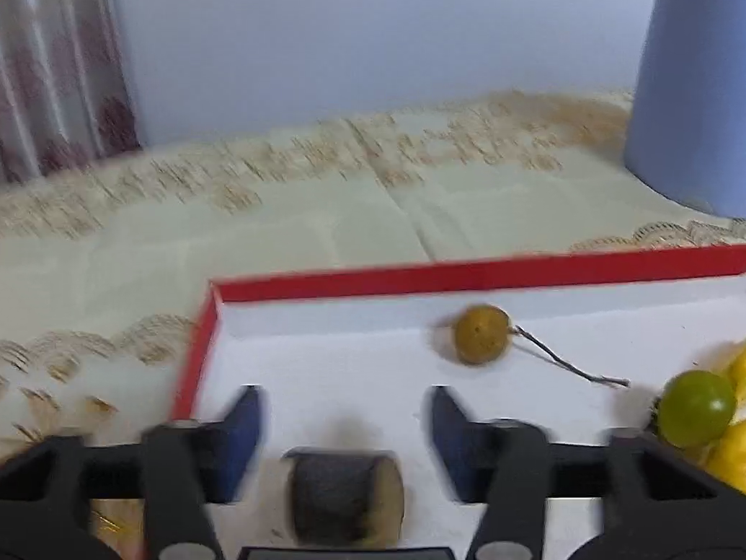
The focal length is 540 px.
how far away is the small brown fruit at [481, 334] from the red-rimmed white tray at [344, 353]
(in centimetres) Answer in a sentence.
The estimated distance from the small brown fruit at [481, 334] to the red-rimmed white tray at [344, 353] is 6.3 cm.

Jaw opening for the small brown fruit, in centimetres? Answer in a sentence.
The small brown fruit measures 2.5 cm across.

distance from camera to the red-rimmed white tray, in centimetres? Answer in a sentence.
The camera is separated from the red-rimmed white tray by 24.6 cm.

